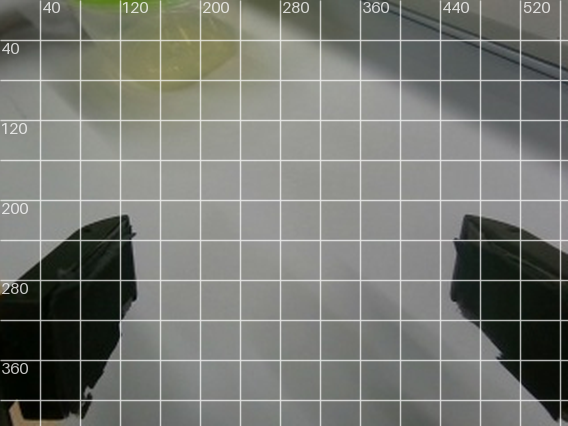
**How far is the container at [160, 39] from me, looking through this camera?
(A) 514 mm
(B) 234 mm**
B

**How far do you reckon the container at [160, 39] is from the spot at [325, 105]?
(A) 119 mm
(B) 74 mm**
A

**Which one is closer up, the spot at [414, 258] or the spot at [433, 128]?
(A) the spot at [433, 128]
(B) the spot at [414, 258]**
B

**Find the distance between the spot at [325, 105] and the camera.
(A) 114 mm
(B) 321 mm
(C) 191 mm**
C

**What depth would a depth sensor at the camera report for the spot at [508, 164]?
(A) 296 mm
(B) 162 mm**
B

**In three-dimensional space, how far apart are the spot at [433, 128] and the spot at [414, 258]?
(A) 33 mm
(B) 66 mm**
B

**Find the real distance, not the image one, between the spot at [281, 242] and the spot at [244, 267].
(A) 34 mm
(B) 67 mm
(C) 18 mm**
C

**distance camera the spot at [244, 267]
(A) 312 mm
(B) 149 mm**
B

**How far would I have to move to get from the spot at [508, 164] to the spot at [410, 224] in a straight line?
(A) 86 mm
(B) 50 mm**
B

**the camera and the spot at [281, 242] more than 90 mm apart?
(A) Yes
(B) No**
A

